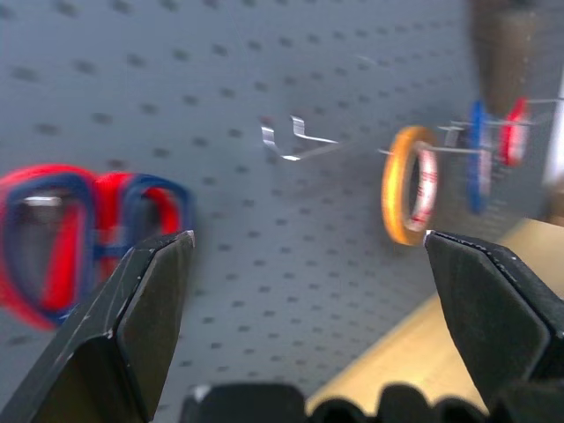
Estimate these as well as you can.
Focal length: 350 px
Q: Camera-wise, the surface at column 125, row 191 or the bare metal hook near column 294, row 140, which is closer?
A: the surface at column 125, row 191
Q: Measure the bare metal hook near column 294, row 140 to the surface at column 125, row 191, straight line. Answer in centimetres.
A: around 12.3 cm
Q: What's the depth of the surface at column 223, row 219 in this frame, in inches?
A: around 9.2 in
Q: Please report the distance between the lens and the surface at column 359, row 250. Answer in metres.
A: around 0.323 m
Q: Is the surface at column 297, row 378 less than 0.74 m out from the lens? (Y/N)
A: Y
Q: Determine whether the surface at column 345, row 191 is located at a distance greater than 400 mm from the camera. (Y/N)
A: N
